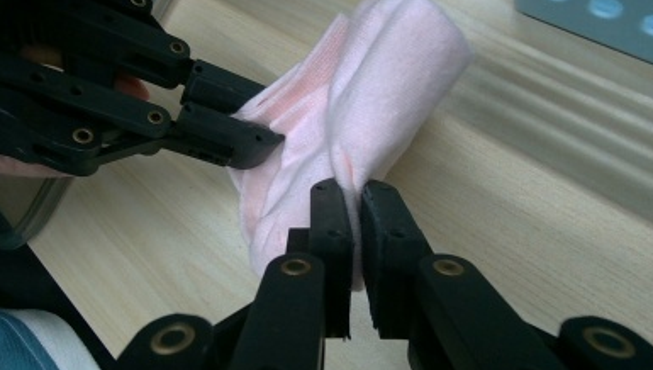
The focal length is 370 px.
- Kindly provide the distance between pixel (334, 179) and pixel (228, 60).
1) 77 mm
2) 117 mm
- 2
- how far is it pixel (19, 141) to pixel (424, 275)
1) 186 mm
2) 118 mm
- 2
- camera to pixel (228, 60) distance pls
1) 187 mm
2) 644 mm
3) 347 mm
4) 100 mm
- 1
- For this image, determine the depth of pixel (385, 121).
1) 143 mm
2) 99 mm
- 2
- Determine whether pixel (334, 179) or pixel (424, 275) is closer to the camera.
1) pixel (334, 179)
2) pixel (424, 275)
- 2
